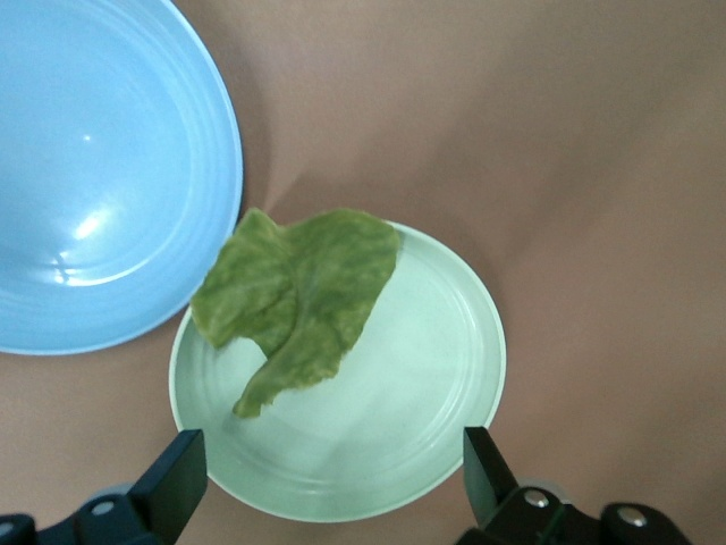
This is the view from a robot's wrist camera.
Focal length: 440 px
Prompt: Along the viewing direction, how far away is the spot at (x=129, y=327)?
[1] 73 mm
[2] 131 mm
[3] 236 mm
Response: 3

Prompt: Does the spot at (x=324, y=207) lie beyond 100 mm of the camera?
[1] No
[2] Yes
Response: 2

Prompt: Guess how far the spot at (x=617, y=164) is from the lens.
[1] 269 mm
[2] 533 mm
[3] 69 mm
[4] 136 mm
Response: 1

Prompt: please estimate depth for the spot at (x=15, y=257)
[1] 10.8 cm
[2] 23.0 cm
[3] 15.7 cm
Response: 2

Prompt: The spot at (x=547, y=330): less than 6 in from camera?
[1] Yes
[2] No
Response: 2

